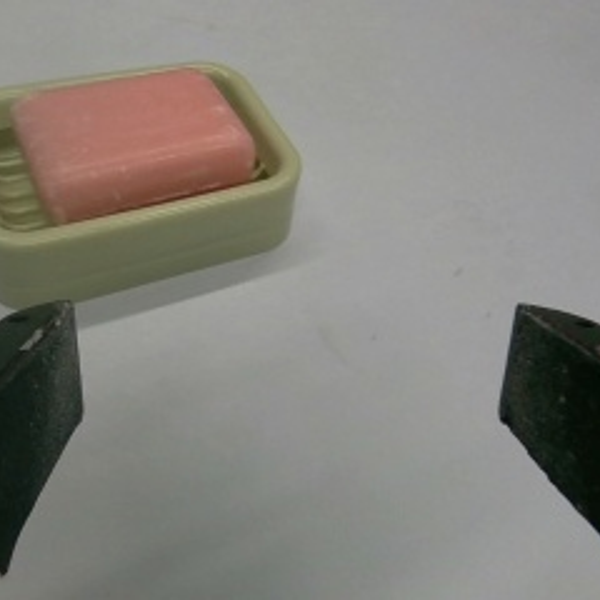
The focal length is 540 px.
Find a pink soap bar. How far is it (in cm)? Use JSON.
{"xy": [136, 143], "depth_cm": 18.2}
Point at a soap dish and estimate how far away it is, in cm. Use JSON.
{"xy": [73, 261], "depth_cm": 18.1}
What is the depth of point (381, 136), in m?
0.275
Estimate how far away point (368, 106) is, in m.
0.289
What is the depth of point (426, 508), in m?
0.170
